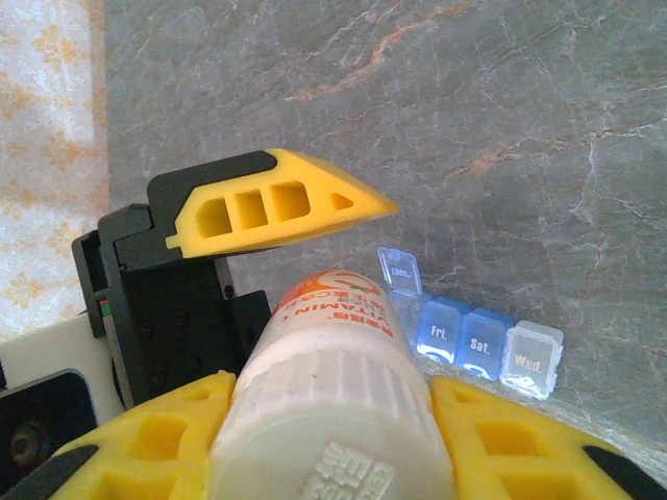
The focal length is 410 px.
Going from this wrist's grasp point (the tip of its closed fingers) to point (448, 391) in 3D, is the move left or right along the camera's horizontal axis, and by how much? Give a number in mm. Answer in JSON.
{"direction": "right", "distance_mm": 22}

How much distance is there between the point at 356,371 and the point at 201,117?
42.9cm

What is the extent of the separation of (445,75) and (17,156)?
61.0 centimetres

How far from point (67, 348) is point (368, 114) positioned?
0.252m

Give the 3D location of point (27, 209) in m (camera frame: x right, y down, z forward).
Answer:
(-0.462, -0.055, 0.601)

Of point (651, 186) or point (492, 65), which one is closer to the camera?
point (651, 186)

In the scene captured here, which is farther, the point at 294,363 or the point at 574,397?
the point at 574,397

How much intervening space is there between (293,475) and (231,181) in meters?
0.080

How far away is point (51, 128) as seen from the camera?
1.962 ft

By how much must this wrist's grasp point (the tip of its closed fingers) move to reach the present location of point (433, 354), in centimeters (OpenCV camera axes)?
(6.5, 3.9, 18.6)

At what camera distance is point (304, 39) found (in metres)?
0.337

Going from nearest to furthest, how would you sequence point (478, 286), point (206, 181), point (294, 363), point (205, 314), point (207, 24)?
point (294, 363) < point (206, 181) < point (205, 314) < point (478, 286) < point (207, 24)

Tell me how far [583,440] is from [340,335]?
4.4cm

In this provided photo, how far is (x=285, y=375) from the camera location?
71mm

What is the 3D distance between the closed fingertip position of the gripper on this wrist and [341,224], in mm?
48

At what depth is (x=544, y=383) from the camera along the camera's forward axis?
236mm

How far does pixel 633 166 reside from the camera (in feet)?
0.701

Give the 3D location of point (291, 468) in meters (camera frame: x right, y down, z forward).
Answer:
(-0.007, 0.033, 0.060)

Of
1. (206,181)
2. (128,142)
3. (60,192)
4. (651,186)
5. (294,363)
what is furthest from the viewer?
(60,192)

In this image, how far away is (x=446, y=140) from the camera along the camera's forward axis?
27.5 centimetres

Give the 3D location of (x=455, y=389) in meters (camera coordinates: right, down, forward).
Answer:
(0.024, 0.029, 0.083)

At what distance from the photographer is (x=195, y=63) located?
0.432m

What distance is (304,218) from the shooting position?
11.5 centimetres

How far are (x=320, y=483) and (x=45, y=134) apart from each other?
713mm

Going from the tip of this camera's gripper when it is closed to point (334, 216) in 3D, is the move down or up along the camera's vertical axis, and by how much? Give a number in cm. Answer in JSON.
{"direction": "up", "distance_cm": 4.4}

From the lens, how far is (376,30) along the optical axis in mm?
295

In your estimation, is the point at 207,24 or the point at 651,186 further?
the point at 207,24
